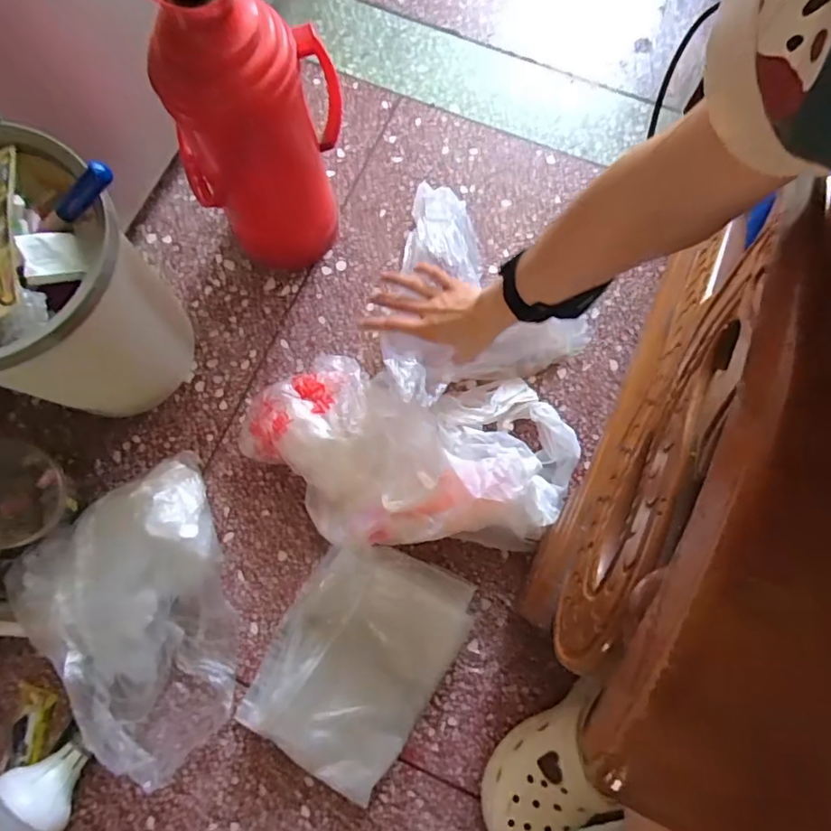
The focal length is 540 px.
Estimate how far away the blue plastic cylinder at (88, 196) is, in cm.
51.6
